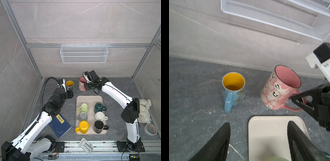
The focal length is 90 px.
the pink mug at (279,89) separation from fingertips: 159 millimetres
